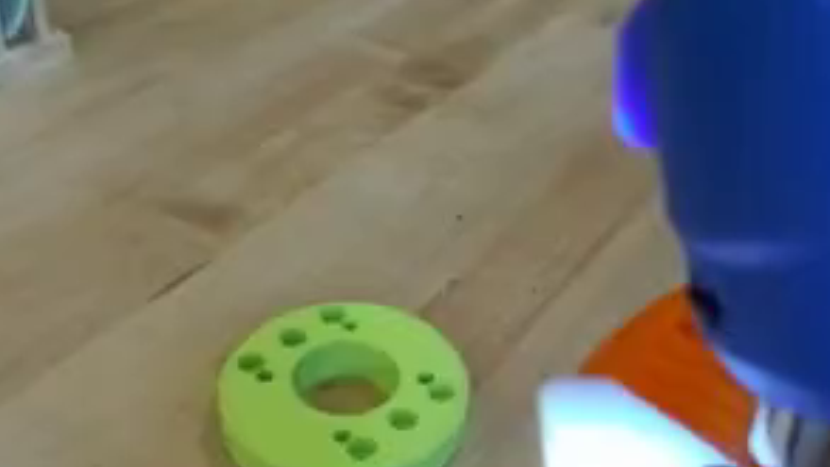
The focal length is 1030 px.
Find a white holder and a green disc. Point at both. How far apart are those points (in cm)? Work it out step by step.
White holder: at (4, 60), depth: about 54.5 cm
Green disc: at (330, 457), depth: about 34.1 cm
Difference across the image: about 26.4 cm
Depth difference = 54.5 - 34.1 = 20.4 cm
Total distance = sqrt(difference across the image^2 + depth difference^2) = sqrt(26.4^2 + 20.4^2) = 33.4 cm
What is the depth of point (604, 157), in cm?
54.7
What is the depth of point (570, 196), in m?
0.514
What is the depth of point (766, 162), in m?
0.105
